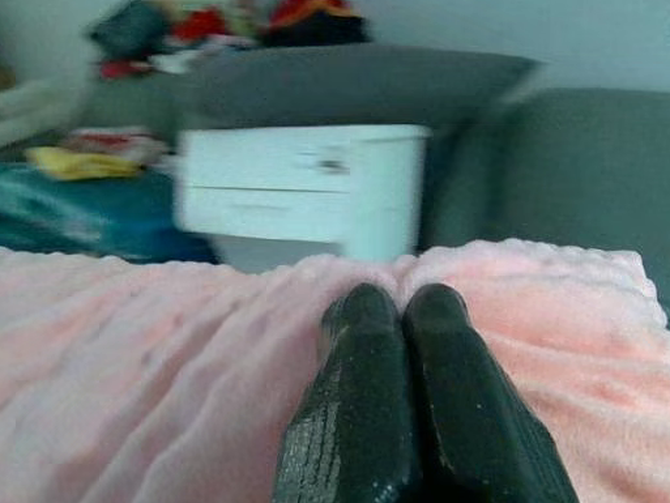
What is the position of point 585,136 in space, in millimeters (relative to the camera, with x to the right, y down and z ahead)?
(477, -217, 995)

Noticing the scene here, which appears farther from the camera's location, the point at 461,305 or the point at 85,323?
the point at 85,323

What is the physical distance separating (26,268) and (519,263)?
9.10 inches

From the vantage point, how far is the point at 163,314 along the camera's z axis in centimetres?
17.7

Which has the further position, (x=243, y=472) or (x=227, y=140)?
(x=227, y=140)

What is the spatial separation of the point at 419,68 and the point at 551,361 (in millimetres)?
968

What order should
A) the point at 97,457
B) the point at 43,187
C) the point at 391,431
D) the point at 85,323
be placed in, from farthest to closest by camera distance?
the point at 43,187, the point at 85,323, the point at 97,457, the point at 391,431

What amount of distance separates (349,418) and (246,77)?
37.12 inches

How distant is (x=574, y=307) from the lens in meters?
0.121

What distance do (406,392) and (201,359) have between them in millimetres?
74

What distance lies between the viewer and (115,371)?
0.147m

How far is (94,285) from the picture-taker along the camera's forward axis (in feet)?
0.735

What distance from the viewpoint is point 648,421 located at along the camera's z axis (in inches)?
3.82

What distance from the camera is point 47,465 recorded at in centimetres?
11.7

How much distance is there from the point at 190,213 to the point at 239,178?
12.6 cm

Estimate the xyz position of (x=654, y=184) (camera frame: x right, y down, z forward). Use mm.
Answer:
(576, -119, 934)

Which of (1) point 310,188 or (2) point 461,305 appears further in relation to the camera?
(1) point 310,188

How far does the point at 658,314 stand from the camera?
0.126 m

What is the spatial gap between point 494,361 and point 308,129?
0.866m

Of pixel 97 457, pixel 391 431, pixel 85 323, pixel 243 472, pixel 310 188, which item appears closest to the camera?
pixel 391 431

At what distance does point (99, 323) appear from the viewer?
18.8 cm

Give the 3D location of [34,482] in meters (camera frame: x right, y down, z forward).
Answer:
(-0.065, 0.050, 0.114)

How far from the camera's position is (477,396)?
0.063 metres
